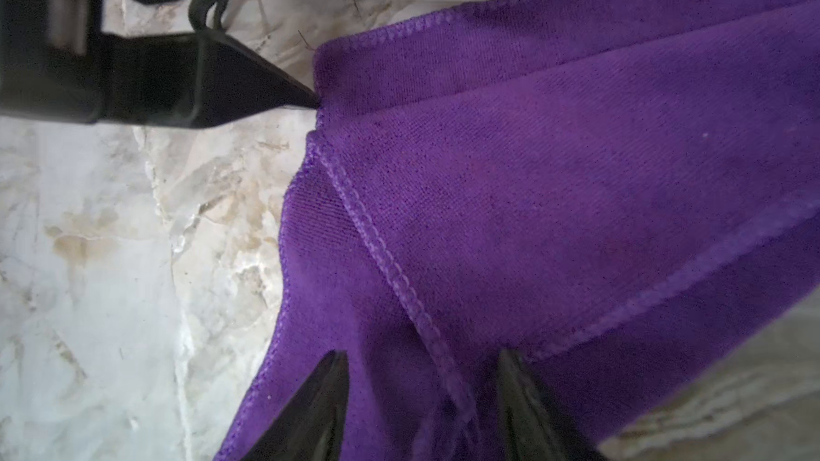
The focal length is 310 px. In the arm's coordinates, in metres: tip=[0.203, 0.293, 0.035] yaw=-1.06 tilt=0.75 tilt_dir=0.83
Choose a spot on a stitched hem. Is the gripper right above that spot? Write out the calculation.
Stitched hem: at (395, 268)
Going straight down, the gripper lands at: (429, 361)
Error right in the picture ≈ -0.012 m
Error up in the picture ≈ 0.027 m
Picture right, in the arm's axes = (cos(yaw), sin(yaw)) = (cos(-1.06), sin(-1.06)) = (0.489, -0.872)
Picture up, in the arm's axes = (-sin(yaw), cos(yaw)) = (0.872, 0.489)
Move = error right × picture right + error up × picture up = -0.012 × (0.489, -0.872) + 0.027 × (0.872, 0.489) = (0.018, 0.024) m
Goal = tip + move = (0.203, 0.293) + (0.018, 0.024) = (0.221, 0.317) m
Distance to move = √(0.018² + 0.024²) = 0.030 m
Lined up (within 0.02 m)? 0.030 ≥ 0.02, so no
